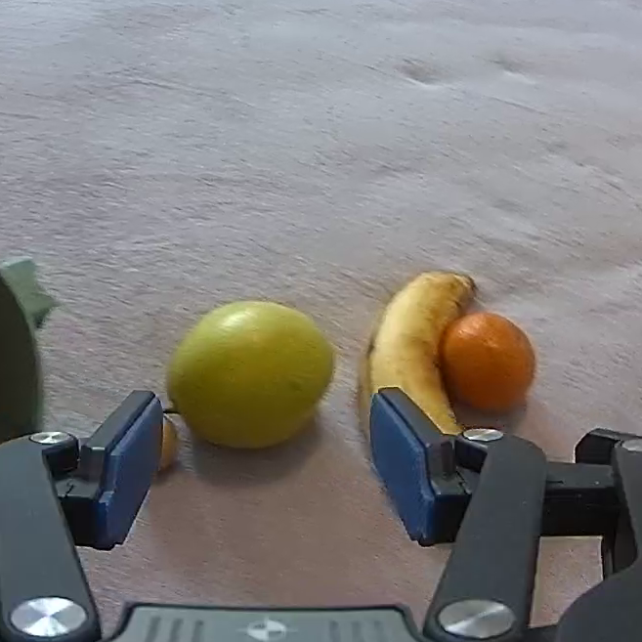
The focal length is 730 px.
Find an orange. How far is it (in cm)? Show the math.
Position in the image: (489, 363)
Endpoints: (465, 409), (507, 319)
Span in pixels = sqrt((507 - 465)**2 + (409 - 319)**2) = 99 px
Physical span ~ 4.8 cm
Depth = focal length * physical span / span in pixels = 730 * 4.8 / 99 = 35.4 cm
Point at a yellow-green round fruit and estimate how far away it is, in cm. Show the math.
Position in the image: (249, 374)
Endpoints: (214, 446), (282, 305)
Span in pixels = sqrt((282 - 214)**2 + (446 - 305)**2) = 157 px
Physical span ~ 6.6 cm
Depth = focal length * physical span / span in pixels = 730 * 6.6 / 157 = 30.7 cm
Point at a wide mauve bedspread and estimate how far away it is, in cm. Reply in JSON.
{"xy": [213, 50], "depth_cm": 58.1}
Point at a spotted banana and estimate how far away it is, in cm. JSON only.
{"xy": [404, 343], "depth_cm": 33.1}
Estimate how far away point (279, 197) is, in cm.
44.4
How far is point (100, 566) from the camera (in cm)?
25.9
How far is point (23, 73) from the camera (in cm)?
52.4
